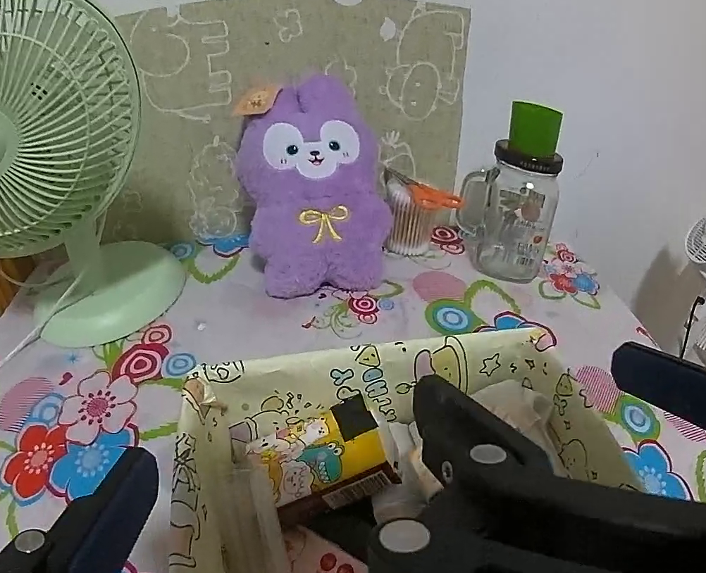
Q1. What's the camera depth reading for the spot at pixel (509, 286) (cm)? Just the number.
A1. 45.1

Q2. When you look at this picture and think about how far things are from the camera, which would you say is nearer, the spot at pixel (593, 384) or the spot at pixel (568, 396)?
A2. spot at pixel (568, 396)

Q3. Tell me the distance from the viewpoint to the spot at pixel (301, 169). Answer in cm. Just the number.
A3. 38.7

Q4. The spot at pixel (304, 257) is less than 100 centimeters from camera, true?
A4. Yep.

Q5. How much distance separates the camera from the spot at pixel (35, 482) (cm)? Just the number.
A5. 22.3

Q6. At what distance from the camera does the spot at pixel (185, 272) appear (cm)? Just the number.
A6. 45.2

